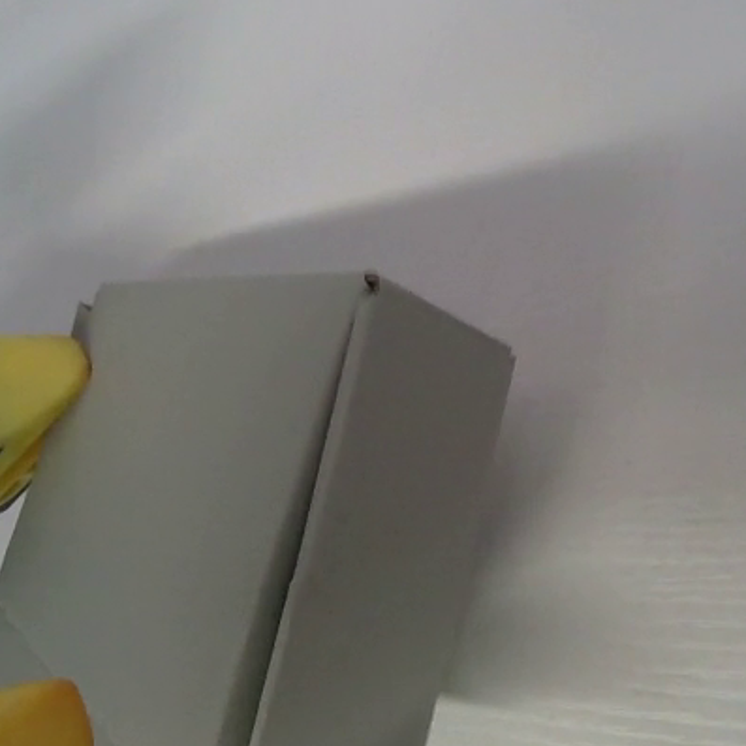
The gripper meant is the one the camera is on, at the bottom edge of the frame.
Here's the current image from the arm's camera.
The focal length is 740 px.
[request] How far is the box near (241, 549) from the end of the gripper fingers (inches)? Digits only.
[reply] 1.8
